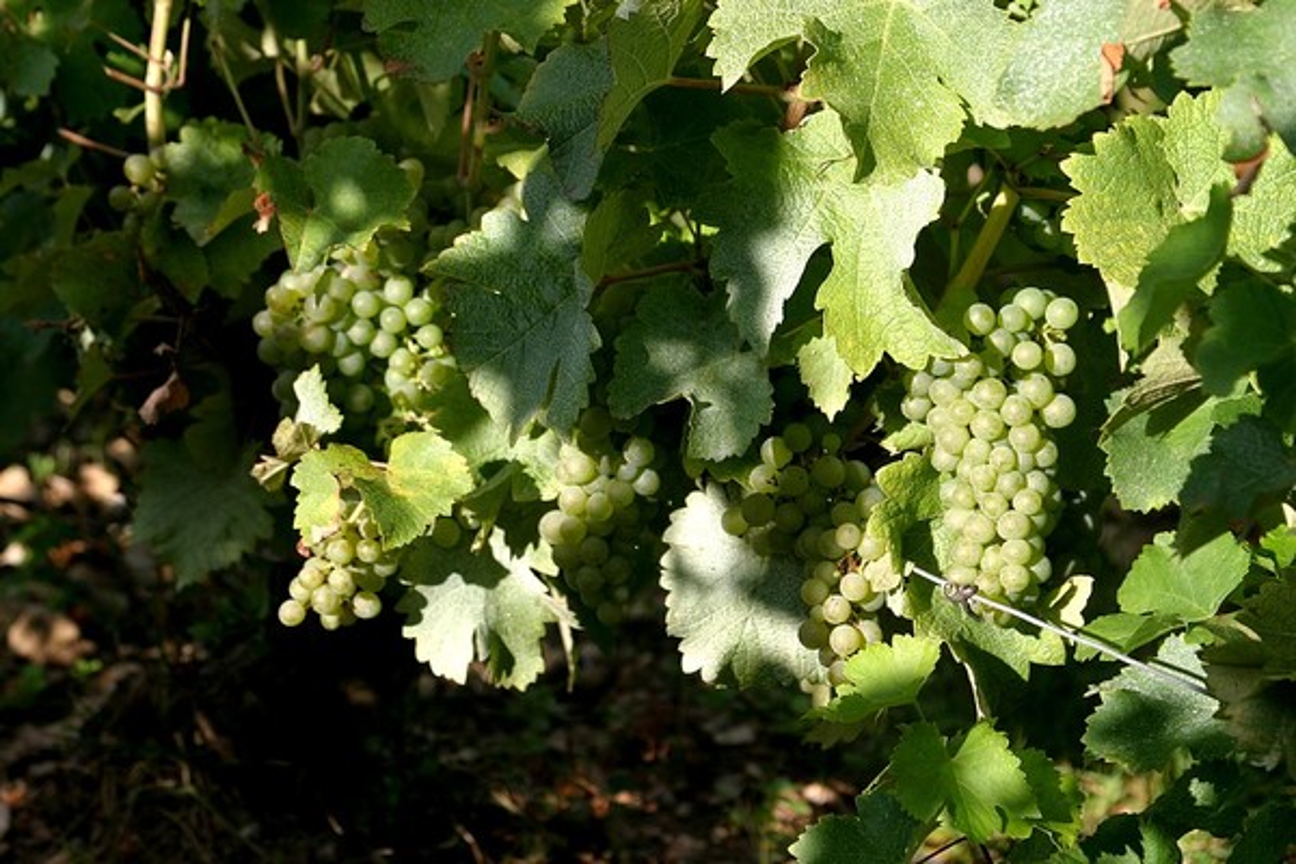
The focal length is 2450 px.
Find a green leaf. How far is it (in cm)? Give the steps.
Position in the image: (525, 309)
Opposite edges: (528, 176), (528, 424)
Size in pixels = 424 - 176 = 248 px
Real size ~ 12.2 cm
Distance = focal length * real size / size in pixels = 2450 * 12.2 / 248 = 120.5 cm
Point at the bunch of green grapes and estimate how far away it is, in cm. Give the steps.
Position in the image: (1001, 439)
Opposite edges: (990, 595), (1018, 290)
Size in pixels = sqrt((1018 - 990)**2 + (595 - 290)**2) = 306 px
Real size ~ 14.3 cm
Distance = focal length * real size / size in pixels = 2450 * 14.3 / 306 = 114.5 cm
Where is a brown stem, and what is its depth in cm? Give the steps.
Position in the image: (649, 273)
Opposite edges: (599, 281), (696, 262)
Size in pixels = sqrt((696 - 599)**2 + (281 - 262)**2) = 99 px
Real size ~ 4.9 cm
Distance = focal length * real size / size in pixels = 2450 * 4.9 / 99 = 121.3 cm
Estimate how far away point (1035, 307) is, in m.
1.16
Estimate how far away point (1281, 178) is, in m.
1.05
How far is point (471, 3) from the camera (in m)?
1.21
